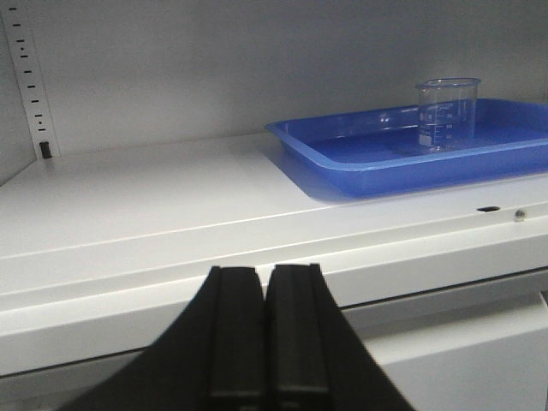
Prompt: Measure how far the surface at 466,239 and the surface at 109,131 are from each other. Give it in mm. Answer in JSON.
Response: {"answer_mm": 505}

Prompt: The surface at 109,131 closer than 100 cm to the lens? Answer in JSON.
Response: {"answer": true}

